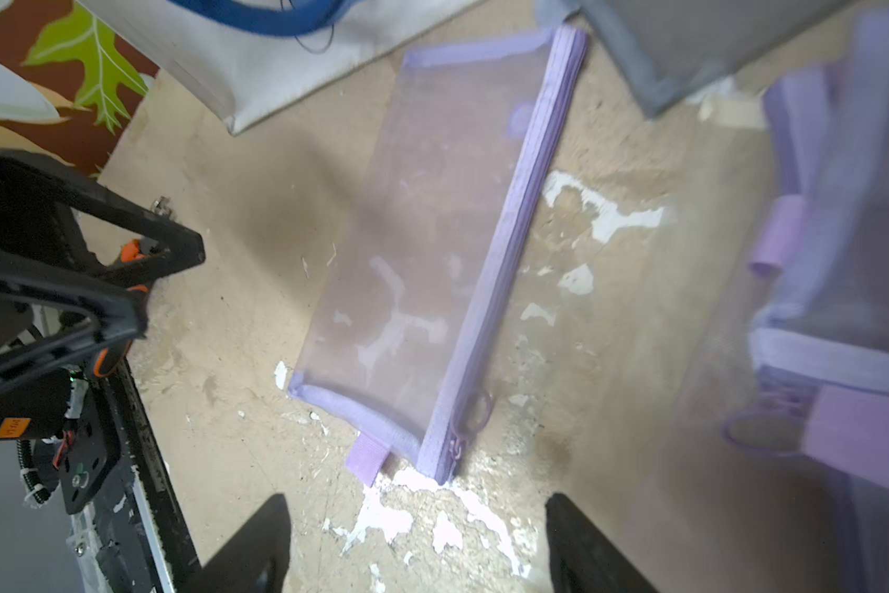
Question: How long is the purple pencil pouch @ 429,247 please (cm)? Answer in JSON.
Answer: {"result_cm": 25.0}

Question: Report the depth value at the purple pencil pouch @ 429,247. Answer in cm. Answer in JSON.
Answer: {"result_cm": 20.7}

